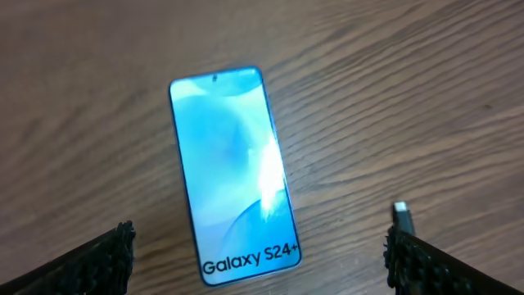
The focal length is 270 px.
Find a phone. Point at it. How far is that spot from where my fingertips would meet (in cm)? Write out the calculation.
Where the fingertips would meet: at (259, 242), depth ~ 9.5 cm
Phone: at (237, 192), depth ~ 20.0 cm
Ahead = object depth - fingertip depth = 20.0 - 9.5 = 10.5 cm
Right of the fingertips ~ -1.8 cm
Down from the fingertips ~ 0.0 cm
Total distance = sqrt(ahead**2 + right**2 + down**2) = sqrt(10.5**2 + (-1.8)**2 + 0.0**2) = 10.7 cm
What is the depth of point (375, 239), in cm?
21.1
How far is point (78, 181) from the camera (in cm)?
20.1
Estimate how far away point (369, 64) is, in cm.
23.2
